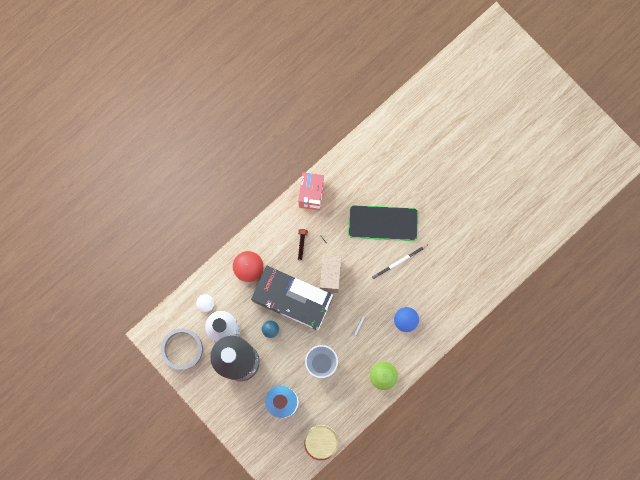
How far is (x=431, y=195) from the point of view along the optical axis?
8.581 ft

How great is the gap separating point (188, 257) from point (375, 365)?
3.184ft

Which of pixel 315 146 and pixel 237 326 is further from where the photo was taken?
pixel 315 146

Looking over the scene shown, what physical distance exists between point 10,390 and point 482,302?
1461 millimetres

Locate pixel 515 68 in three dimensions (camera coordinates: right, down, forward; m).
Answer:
(0.459, -0.403, 2.660)

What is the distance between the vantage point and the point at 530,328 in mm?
3276

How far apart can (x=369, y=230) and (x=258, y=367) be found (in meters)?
0.40

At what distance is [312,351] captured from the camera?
2476 mm

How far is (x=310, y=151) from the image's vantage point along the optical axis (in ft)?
11.02

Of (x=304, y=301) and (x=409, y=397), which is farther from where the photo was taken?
(x=409, y=397)

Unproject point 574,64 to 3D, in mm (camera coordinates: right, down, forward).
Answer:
(762, -526, 3393)

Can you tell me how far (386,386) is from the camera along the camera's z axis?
98.53 inches

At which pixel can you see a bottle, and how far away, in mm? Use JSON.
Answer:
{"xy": [234, 358], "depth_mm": 2253}

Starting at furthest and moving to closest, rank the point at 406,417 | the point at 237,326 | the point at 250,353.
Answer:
1. the point at 406,417
2. the point at 237,326
3. the point at 250,353

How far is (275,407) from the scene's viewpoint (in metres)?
2.38

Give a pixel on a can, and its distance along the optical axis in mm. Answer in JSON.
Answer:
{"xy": [321, 442], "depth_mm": 2425}

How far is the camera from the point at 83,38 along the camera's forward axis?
3.42 m

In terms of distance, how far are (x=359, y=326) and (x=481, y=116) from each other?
22.37 inches

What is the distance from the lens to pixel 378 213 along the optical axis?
2602 mm
